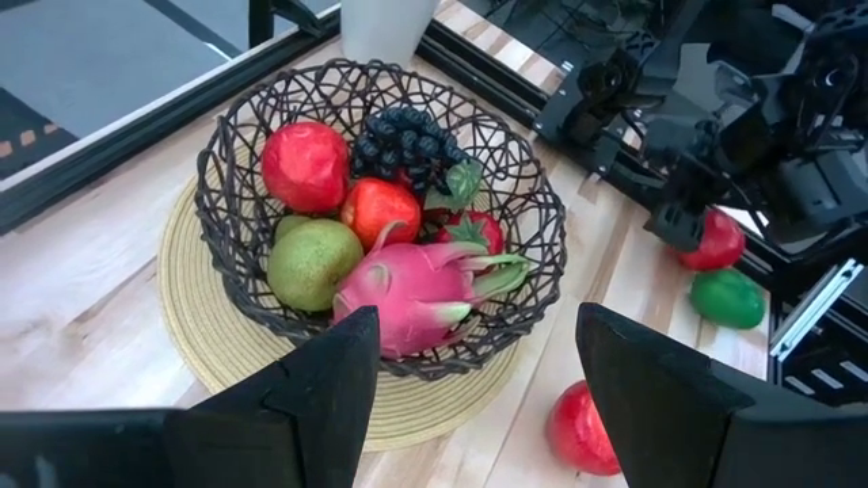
> Along the gripper's pointing direction, would the pink dragon fruit at (414, 293) lie beyond a 30 centimeters advance? True or false?
false
> does the gripper need to shift left to line up with the pink dragon fruit at (414, 293)
True or false?
true
